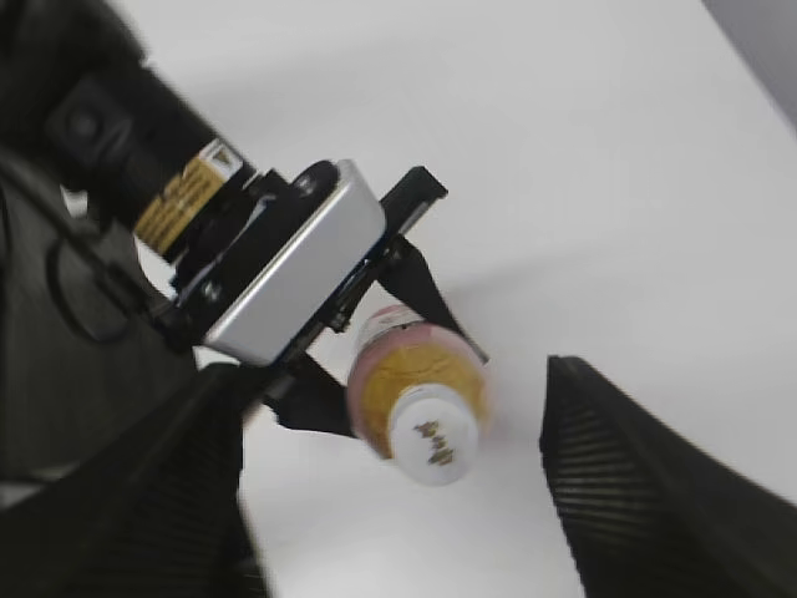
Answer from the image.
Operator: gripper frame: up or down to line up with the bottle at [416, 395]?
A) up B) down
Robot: B
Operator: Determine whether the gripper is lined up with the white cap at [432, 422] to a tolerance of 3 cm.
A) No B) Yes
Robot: A
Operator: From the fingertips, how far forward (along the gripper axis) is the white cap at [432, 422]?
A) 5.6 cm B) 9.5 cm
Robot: A
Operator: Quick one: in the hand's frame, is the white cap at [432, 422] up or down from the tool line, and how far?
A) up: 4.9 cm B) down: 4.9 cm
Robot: B
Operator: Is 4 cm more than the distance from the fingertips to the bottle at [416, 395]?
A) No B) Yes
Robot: A
